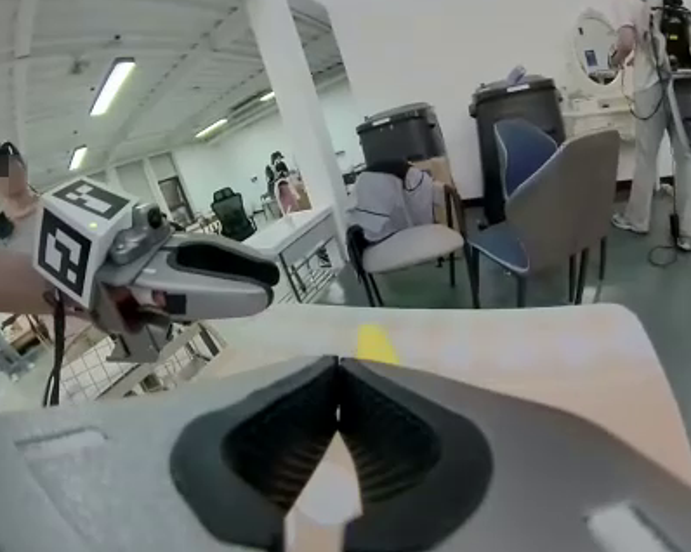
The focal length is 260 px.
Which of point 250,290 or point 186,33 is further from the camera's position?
point 186,33

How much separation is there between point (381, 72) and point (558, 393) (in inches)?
107.03

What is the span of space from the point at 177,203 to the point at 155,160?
100.2 cm

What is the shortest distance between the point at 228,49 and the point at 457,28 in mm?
2606

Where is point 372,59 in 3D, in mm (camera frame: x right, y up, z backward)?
(273, 2032, -1969)

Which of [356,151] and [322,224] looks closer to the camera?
[322,224]

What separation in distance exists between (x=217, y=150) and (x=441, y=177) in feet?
16.072

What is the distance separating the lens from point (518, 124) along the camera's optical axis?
110.6cm

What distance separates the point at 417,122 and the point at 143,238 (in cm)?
182.7

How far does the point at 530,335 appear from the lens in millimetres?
298

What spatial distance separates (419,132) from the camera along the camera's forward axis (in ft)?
5.193

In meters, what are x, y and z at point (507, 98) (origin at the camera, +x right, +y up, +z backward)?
(0.995, 1.028, -1.203)

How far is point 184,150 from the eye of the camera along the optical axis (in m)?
4.420

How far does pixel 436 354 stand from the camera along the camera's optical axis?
0.333 meters

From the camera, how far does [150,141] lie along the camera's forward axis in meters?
3.932

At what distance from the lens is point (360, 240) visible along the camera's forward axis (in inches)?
44.63

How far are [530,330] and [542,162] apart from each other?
4.492ft

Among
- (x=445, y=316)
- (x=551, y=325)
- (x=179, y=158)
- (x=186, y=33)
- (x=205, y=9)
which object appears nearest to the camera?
(x=551, y=325)

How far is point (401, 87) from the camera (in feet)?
6.691

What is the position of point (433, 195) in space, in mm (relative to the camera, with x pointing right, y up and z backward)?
(427, 381, -1188)

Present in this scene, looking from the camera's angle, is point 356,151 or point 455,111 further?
point 356,151

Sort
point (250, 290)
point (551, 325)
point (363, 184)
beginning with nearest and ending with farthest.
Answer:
point (250, 290) → point (551, 325) → point (363, 184)

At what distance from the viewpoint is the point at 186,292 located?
16.5 centimetres
